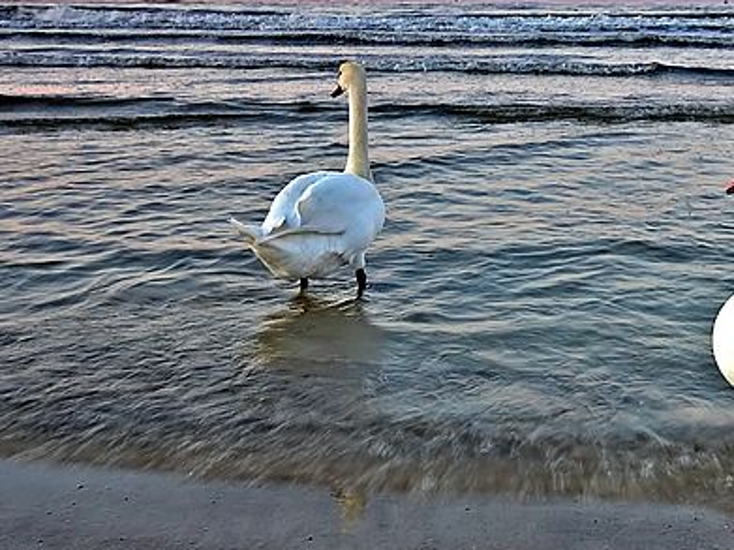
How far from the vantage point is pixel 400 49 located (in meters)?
30.7

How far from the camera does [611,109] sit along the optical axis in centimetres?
1625

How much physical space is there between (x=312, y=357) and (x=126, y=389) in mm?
1045

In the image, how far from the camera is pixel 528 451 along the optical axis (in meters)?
4.40

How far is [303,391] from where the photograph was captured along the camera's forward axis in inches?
208

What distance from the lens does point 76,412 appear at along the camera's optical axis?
16.7 ft

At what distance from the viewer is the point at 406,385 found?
17.2ft

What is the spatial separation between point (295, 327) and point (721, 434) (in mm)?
2937

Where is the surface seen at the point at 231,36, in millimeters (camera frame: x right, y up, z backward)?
(-4867, 8795, -36045)

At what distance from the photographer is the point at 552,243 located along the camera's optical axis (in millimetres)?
7852

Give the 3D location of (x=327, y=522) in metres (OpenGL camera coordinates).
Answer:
(-0.14, -0.97, -3.92)

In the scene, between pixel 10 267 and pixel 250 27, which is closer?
pixel 10 267

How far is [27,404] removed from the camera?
5.18m

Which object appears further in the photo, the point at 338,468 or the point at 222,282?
the point at 222,282

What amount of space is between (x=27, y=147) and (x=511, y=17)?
37.0 metres

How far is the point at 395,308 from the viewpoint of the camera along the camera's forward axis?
6.68m

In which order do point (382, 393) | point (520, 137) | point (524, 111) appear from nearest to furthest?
1. point (382, 393)
2. point (520, 137)
3. point (524, 111)

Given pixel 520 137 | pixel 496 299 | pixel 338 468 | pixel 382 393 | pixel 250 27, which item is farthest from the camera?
pixel 250 27

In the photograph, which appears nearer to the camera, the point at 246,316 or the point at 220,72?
the point at 246,316

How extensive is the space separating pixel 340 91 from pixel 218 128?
627 centimetres

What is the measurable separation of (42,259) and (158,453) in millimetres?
3659

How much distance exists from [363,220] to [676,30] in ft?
114

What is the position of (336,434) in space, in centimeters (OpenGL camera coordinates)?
(-13, -76, -472)
